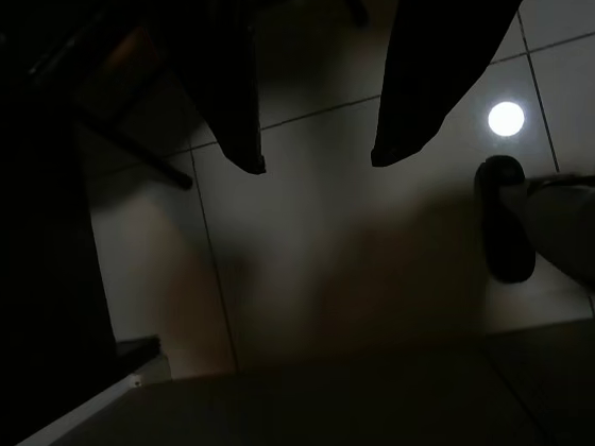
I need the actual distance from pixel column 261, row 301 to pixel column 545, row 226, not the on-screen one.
approx 16.6 in
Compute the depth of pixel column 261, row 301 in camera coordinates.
26.6 in, roughly.
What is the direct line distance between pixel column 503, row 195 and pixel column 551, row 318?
Roughly 7.4 in.
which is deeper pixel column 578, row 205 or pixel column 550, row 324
Pixel column 550, row 324 is the more distant one.
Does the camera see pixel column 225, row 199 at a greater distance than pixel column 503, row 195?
yes
